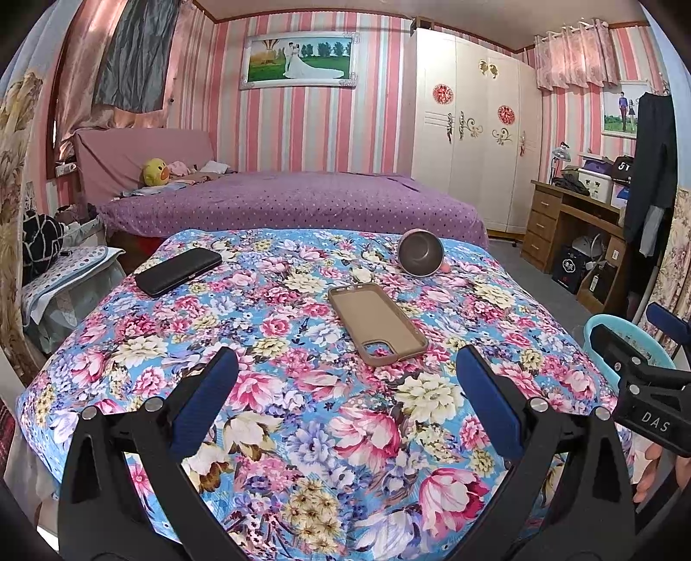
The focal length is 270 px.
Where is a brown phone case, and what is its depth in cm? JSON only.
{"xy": [375, 322], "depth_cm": 31.2}
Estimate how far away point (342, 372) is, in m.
0.241
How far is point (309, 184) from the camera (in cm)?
152.1
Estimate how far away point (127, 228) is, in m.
1.027
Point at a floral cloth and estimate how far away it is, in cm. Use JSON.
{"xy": [302, 431], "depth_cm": 17.7}
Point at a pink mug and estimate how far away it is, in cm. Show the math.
Position in the image: (421, 257)
Opposite edges: (397, 253), (444, 253)
Span in pixels = 444 - 397 = 47 px
Real span: about 7.9 cm
Depth = focal length * real span / span in pixels = 270 * 7.9 / 47 = 45.4 cm
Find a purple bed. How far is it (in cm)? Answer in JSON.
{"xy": [293, 202], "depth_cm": 109.1}
